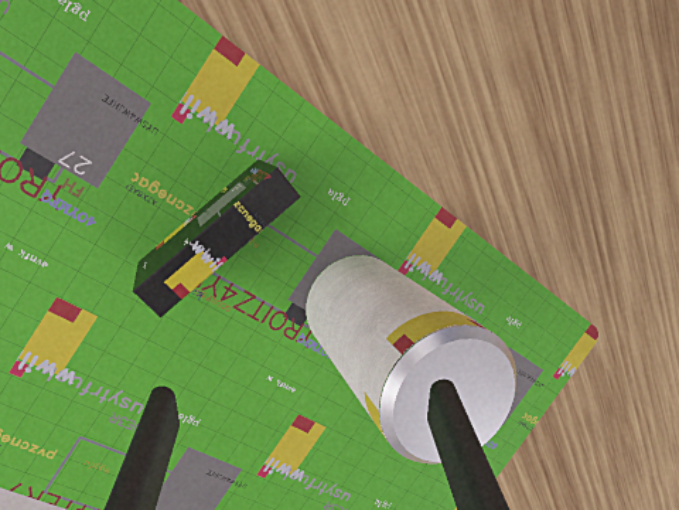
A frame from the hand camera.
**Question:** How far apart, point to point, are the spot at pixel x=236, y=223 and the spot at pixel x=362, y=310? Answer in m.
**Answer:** 0.075 metres.

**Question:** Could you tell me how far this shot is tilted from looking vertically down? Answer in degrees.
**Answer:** 25°.

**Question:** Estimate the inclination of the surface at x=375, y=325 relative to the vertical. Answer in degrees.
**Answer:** 0°.

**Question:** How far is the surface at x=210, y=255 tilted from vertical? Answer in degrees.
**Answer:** 90°.

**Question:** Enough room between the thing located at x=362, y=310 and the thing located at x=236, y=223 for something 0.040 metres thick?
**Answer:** Yep.

